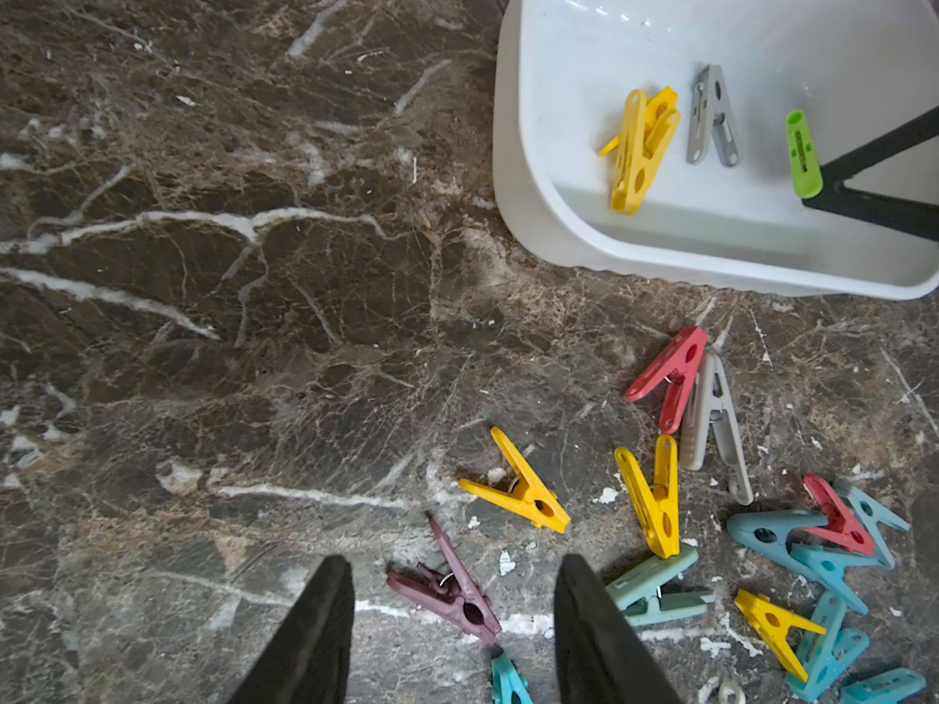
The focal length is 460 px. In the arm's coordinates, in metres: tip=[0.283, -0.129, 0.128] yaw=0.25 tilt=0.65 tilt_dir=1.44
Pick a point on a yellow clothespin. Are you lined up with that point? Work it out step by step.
Yellow clothespin: pixel (528, 501)
Where the gripper would land if lowered vertically: (380, 478)
Offset right in the picture ~ 0.067 m
Offset up in the picture ~ -0.012 m
Picture right, in the arm's axes = (cos(yaw), sin(yaw)) = (cos(0.25), sin(0.25)) = (0.969, 0.247)
Picture up, in the arm's axes = (-sin(yaw), cos(yaw)) = (-0.247, 0.969)
Move = offset right * picture right + offset up * picture up = 0.067 * (0.969, 0.247) + (-0.012) * (-0.247, 0.969) = (0.068, 0.005) m
New position = tip + move = (0.283, -0.129) + (0.068, 0.005) = (0.351, -0.124) m
Length of the move = sqrt(0.068**2 + 0.005**2) = 0.068 m
Lined up (within 0.02 m)? 0.068 >= 0.02, so no
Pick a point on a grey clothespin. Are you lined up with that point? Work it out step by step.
Grey clothespin: pixel (714, 405)
Where the gripper would land if lowered vertically: (380, 478)
Offset right in the picture ~ 0.175 m
Offset up in the picture ~ 0.029 m
Picture right, in the arm's axes = (cos(yaw), sin(yaw)) = (cos(0.25), sin(0.25)) = (0.969, 0.247)
Picture up, in the arm's axes = (-sin(yaw), cos(yaw)) = (-0.247, 0.969)
Move = offset right * picture right + offset up * picture up = 0.175 * (0.969, 0.247) + 0.029 * (-0.247, 0.969) = (0.162, 0.071) m
New position = tip + move = (0.283, -0.129) + (0.162, 0.071) = (0.445, -0.058) m
Length of the move = sqrt(0.162**2 + 0.071**2) = 0.177 m
Lined up (within 0.02 m)? 0.177 >= 0.02, so no
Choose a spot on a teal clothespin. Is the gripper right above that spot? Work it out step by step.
Teal clothespin: pixel (637, 595)
Where the gripper would land if lowered vertically: (380, 478)
Offset right in the picture ~ 0.123 m
Offset up in the picture ~ -0.056 m
Picture right, in the arm's axes = (cos(yaw), sin(yaw)) = (cos(0.25), sin(0.25)) = (0.969, 0.247)
Picture up, in the arm's axes = (-sin(yaw), cos(yaw)) = (-0.247, 0.969)
Move = offset right * picture right + offset up * picture up = 0.123 * (0.969, 0.247) + (-0.056) * (-0.247, 0.969) = (0.133, -0.024) m
New position = tip + move = (0.283, -0.129) + (0.133, -0.024) = (0.416, -0.153) m
Length of the move = sqrt(0.133**2 + (-0.024)**2) = 0.135 m
Lined up (within 0.02 m)? 0.135 >= 0.02, so no
